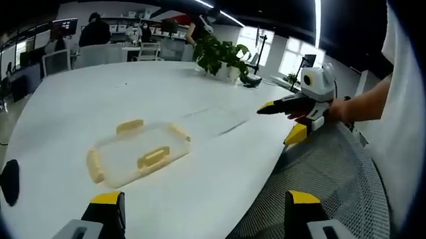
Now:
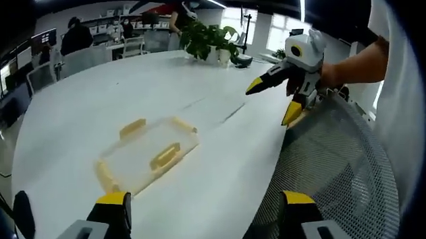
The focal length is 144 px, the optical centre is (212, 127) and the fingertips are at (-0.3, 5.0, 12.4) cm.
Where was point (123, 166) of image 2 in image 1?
[113, 159]
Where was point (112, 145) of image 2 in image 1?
[107, 137]
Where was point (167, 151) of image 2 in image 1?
[155, 152]
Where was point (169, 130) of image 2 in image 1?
[164, 134]
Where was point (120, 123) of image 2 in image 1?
[119, 120]
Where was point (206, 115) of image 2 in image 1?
[205, 126]
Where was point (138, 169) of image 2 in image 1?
[125, 165]
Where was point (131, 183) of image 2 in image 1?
[117, 176]
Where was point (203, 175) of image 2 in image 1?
[188, 181]
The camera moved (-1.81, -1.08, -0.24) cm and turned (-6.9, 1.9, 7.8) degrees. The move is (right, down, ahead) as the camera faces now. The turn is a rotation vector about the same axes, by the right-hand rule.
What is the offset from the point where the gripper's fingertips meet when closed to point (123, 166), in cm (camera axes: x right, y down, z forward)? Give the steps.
In image 1: (113, 159)
Lens distortion: too large to triangulate
Estimated depth ~ 18.9 cm
Right of the camera ~ -14.1 cm
Down from the camera ~ 6.1 cm
Offset = (right, down, depth) - fingertips = (-14.1, 6.1, 18.9) - (-0.3, 5.0, 12.4) = (-13.8, 1.1, 6.5) cm
Between the fingers? no
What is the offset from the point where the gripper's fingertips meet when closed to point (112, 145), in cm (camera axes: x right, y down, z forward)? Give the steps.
In image 1: (107, 137)
Lens distortion: too large to triangulate
Estimated depth ~ 21.8 cm
Right of the camera ~ -18.7 cm
Down from the camera ~ 3.2 cm
Offset = (right, down, depth) - fingertips = (-18.7, 3.2, 21.8) - (-0.3, 5.0, 12.4) = (-18.4, -1.8, 9.4) cm
Between the fingers? no
